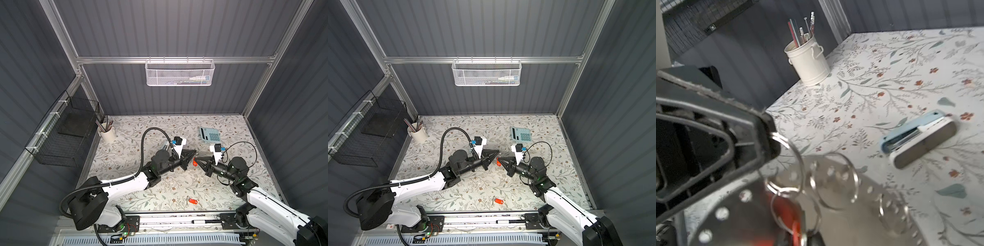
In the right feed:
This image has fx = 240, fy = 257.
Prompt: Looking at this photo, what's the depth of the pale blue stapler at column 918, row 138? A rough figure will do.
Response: around 35 centimetres

